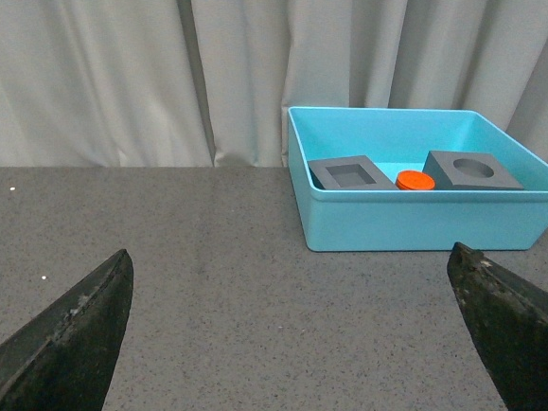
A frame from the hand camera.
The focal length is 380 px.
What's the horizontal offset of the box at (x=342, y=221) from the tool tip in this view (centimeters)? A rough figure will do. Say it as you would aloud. Right by ten centimetres
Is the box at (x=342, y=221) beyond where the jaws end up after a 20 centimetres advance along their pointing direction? Yep
